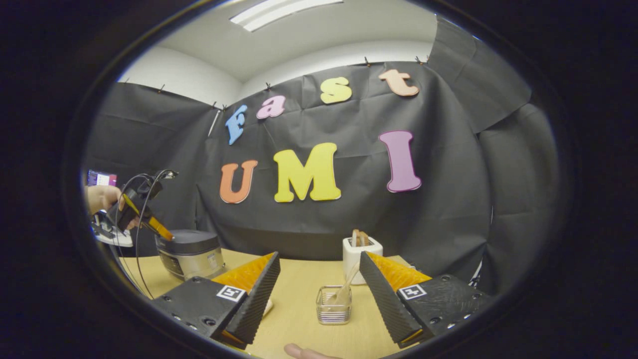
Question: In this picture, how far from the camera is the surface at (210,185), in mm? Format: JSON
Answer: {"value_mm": 1008}

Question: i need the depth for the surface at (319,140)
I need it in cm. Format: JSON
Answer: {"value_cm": 76.9}

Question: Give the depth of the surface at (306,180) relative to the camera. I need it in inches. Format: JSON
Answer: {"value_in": 30.1}

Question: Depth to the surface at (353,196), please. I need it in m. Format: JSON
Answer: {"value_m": 0.671}

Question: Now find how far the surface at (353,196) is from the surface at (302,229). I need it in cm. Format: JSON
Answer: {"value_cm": 28.6}

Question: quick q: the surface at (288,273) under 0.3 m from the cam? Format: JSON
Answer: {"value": false}

